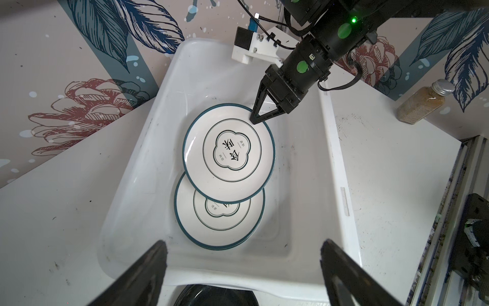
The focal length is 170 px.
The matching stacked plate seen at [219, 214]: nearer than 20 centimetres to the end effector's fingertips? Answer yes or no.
no
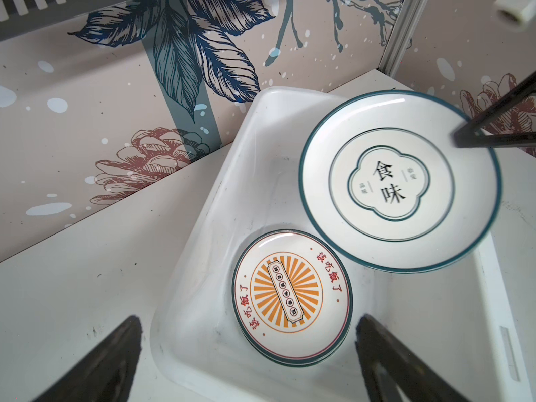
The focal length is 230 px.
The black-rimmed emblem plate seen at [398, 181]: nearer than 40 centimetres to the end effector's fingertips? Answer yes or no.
yes
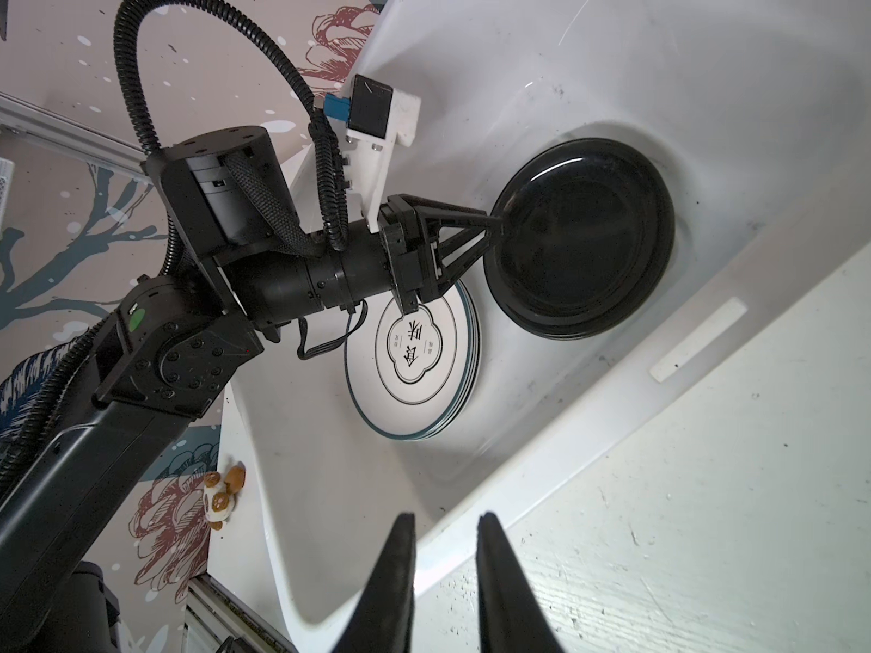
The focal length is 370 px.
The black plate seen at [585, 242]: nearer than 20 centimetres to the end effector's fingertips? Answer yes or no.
no
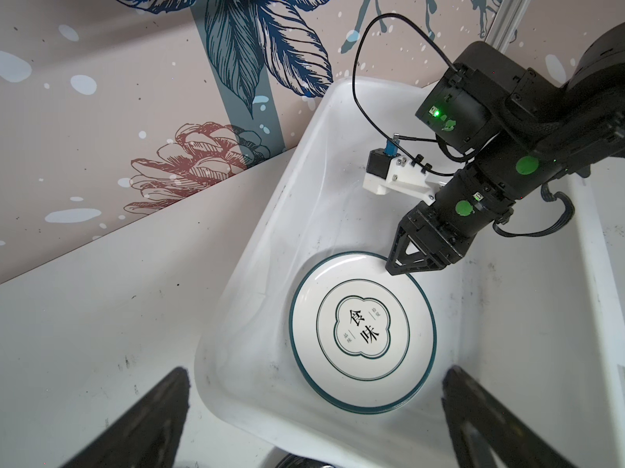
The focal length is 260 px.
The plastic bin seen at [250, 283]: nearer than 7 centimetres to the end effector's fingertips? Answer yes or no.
no
